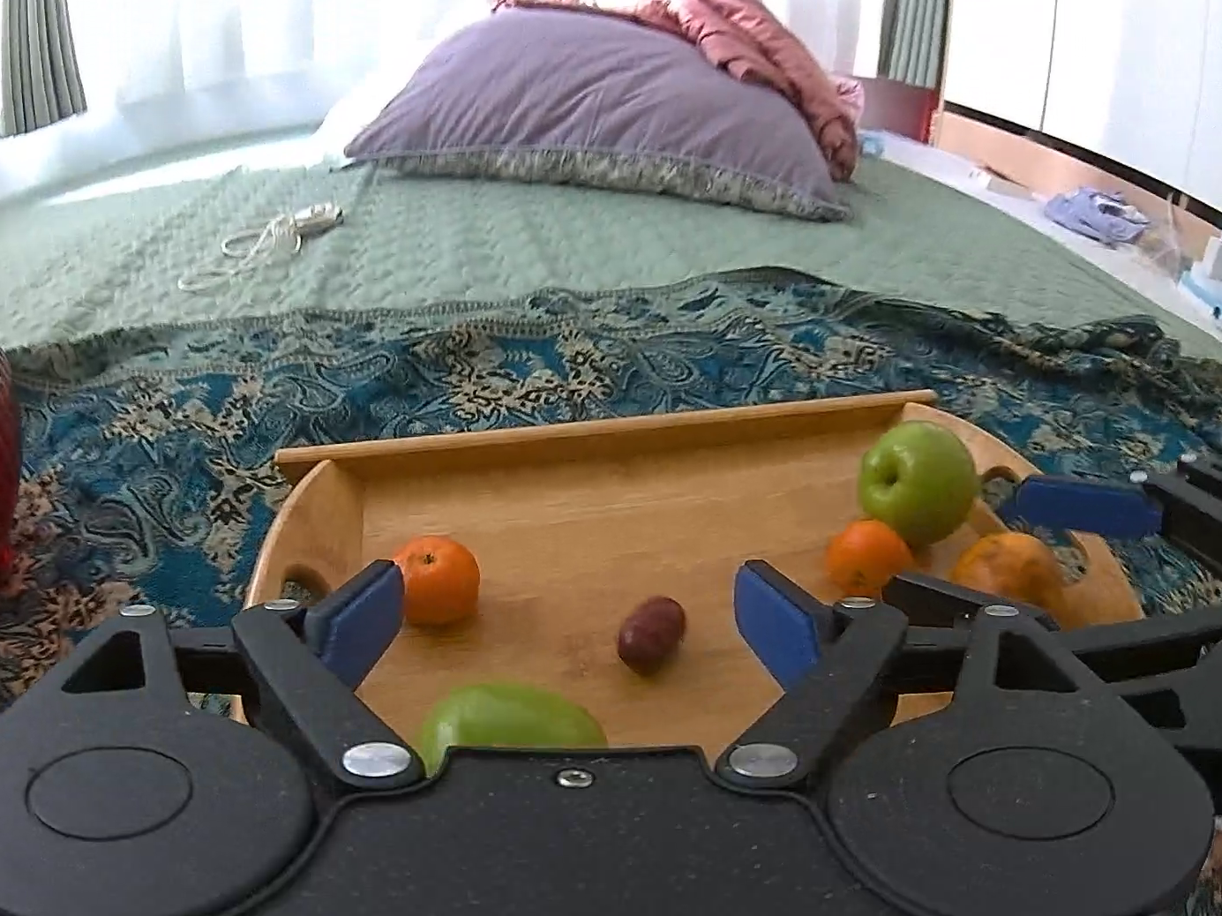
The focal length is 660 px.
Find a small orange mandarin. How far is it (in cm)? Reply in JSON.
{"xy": [439, 577], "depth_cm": 22.9}
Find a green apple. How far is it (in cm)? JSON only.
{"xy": [917, 484], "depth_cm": 25.4}
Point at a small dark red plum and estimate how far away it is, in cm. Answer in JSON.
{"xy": [652, 634], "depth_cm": 22.1}
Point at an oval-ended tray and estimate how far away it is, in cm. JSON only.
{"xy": [577, 506], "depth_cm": 29.9}
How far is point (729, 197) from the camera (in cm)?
77.8
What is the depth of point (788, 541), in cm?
28.2
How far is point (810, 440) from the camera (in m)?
0.346
